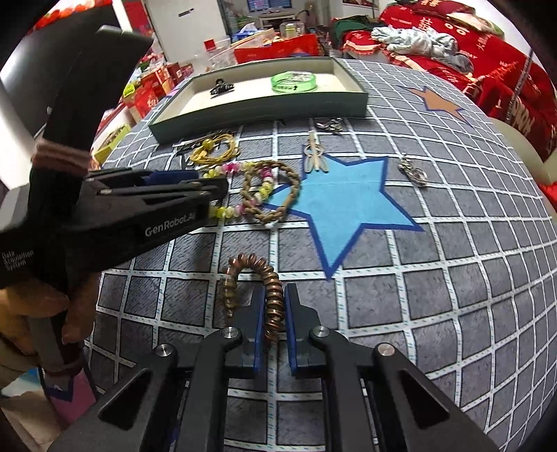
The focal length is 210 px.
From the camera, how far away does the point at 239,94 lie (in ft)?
0.961

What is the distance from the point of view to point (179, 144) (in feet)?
0.792

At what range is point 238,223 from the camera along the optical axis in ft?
0.542

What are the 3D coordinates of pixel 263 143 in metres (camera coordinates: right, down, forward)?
(-0.010, -0.101, 0.213)

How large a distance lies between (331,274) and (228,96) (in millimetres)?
326

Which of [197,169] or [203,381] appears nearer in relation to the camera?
[203,381]

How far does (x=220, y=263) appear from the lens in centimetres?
15.0

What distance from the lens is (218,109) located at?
8.58 inches

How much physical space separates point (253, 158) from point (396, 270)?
163 millimetres

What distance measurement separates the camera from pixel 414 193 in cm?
15.5

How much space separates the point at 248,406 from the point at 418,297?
0.128 meters

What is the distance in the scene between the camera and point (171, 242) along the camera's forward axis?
0.542 feet

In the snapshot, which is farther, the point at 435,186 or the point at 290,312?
the point at 435,186

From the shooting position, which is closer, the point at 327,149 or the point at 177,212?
the point at 177,212

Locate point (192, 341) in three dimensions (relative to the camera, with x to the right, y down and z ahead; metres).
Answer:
(-0.053, 0.069, 0.123)

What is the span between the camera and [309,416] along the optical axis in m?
0.091

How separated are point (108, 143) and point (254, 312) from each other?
1986 mm
